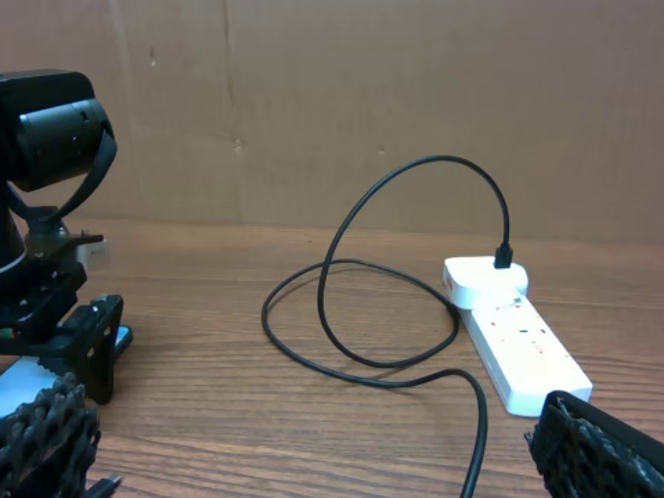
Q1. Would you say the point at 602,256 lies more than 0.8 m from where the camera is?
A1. nope

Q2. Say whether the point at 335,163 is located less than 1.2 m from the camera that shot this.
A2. yep

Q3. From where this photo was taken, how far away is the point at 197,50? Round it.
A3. ~0.54 m

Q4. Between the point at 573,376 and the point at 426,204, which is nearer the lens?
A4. the point at 573,376

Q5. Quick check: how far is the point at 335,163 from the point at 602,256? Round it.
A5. ~0.35 m

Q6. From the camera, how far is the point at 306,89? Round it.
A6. ~0.55 m

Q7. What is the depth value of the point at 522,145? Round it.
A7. ~0.56 m

